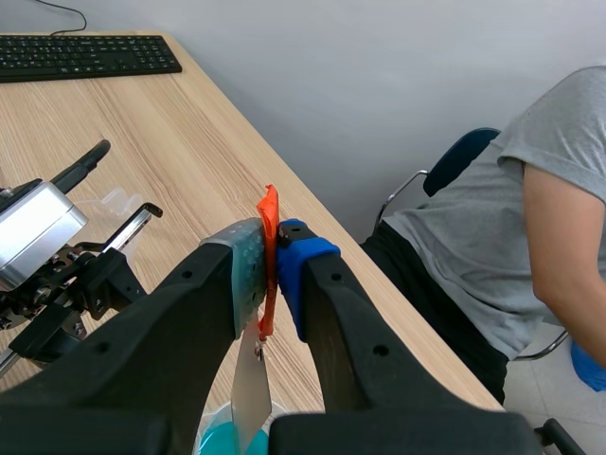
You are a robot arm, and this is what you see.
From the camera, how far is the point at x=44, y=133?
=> 54.9 centimetres.
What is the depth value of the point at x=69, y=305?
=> 21.2 centimetres.
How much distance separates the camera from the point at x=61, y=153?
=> 53.5 centimetres.
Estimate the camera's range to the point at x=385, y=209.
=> 103.1 centimetres.
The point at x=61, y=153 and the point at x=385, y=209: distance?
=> 76.2 centimetres.
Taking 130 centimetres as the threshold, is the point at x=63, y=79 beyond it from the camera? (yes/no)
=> No.
